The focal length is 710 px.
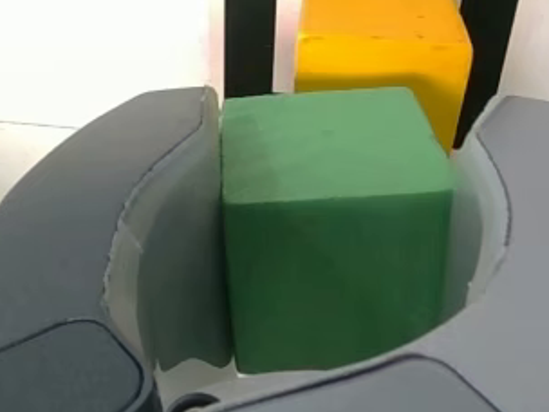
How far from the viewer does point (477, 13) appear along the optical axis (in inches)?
9.34

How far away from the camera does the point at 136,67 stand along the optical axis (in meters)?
0.258

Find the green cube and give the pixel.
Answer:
(334, 226)

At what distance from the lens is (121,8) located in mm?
245

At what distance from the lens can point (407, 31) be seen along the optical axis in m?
0.166

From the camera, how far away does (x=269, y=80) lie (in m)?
0.257

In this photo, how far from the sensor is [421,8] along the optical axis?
0.591 feet

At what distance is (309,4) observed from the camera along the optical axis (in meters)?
0.179

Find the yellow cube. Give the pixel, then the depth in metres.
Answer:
(381,62), 0.163 metres

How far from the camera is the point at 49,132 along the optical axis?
0.914ft
